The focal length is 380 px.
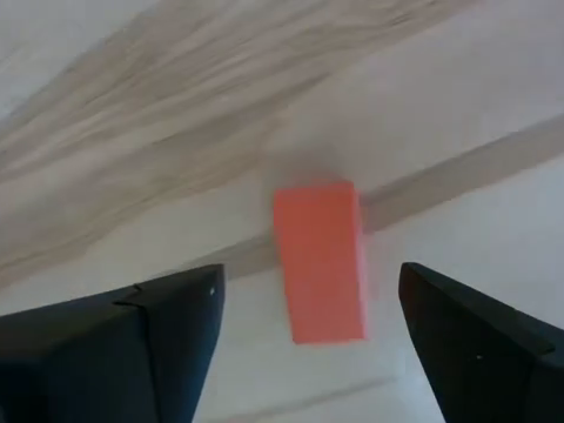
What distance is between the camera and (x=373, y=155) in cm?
14.0

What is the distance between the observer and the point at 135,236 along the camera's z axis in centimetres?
15.6

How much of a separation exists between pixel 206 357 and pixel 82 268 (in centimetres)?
10.0

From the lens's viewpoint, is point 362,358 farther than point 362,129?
Yes

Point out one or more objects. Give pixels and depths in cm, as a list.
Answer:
- red block [320,261]: 14.0 cm

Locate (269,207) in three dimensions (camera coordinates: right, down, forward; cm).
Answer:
(-0.5, -0.2, 14.9)

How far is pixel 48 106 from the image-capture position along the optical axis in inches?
5.54

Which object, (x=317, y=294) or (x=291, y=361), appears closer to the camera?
(x=317, y=294)

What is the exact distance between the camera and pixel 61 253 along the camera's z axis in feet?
0.527

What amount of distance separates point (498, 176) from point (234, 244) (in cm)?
10.3

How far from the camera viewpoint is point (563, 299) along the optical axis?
0.506 ft

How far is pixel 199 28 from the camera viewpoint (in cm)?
12.9

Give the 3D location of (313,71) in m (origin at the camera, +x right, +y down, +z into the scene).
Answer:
(0.011, -0.048, 0.132)

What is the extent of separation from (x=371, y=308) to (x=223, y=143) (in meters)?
0.091

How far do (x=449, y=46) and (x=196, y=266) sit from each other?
0.408 ft

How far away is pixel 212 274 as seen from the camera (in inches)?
3.83

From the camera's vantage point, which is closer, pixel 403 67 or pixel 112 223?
pixel 403 67

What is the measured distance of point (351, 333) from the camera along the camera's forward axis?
0.146 meters
